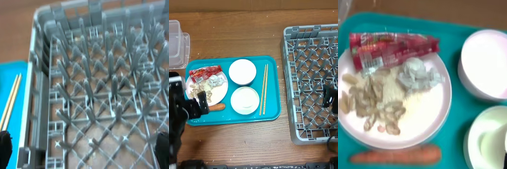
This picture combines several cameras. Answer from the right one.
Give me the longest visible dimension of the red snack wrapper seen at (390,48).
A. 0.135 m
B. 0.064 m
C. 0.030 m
A
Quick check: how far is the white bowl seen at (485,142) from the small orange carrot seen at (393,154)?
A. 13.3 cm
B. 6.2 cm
A
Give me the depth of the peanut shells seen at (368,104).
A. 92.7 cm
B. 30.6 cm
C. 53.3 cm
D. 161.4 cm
B
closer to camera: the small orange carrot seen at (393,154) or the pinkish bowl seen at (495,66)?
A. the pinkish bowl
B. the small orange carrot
B
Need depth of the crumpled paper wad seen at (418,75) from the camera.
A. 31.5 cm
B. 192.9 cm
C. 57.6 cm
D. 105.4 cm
A
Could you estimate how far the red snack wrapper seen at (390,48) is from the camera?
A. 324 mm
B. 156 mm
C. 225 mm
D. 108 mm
A
